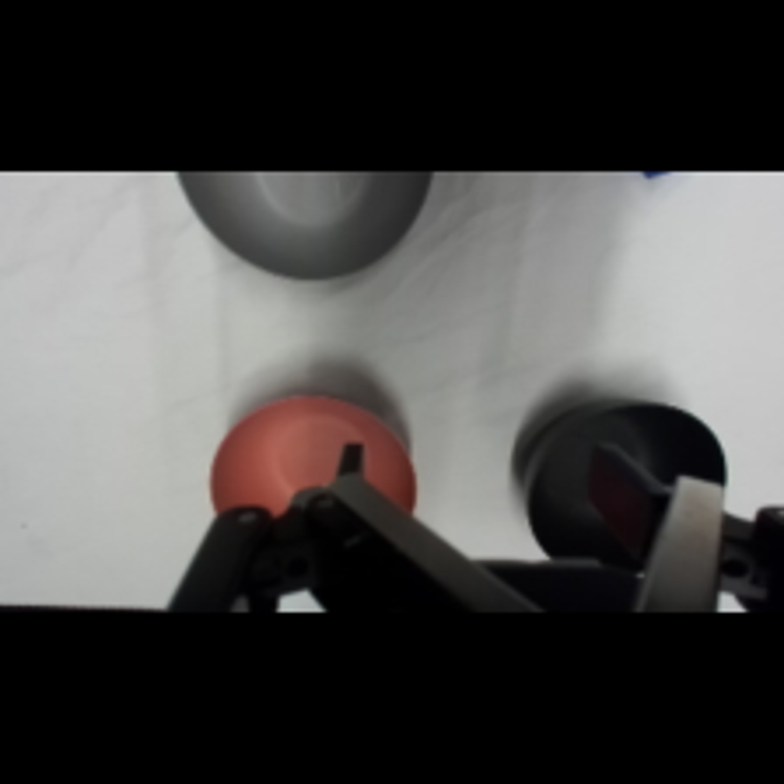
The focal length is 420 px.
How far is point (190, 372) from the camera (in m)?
0.385
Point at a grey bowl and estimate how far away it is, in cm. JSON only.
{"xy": [292, 225], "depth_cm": 34.1}
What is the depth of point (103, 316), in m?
0.365
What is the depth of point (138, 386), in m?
0.387
